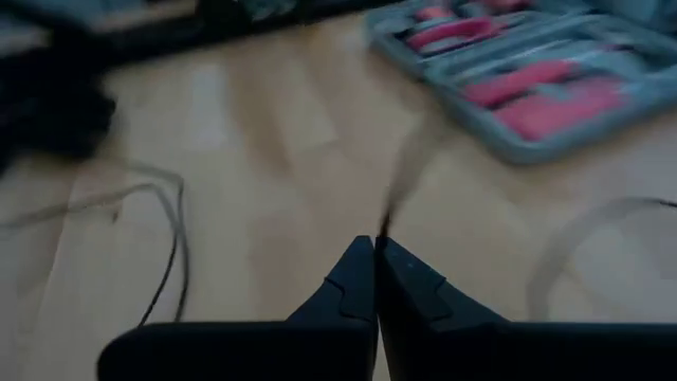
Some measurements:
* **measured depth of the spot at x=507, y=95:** 27.3 cm
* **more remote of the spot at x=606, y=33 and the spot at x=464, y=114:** the spot at x=606, y=33
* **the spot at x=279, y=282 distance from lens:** 20.7 cm
